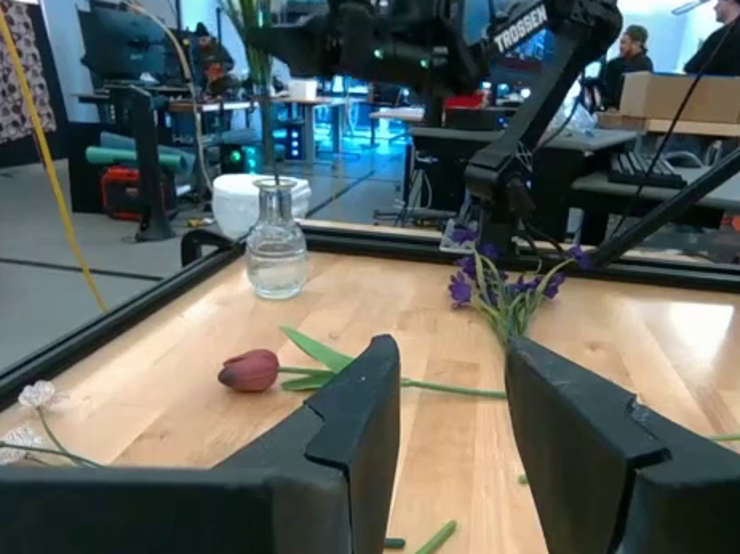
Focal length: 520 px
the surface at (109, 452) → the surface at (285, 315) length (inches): 9.7
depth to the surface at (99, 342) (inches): 19.6
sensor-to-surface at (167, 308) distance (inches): 23.0
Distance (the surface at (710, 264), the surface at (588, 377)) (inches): 32.0
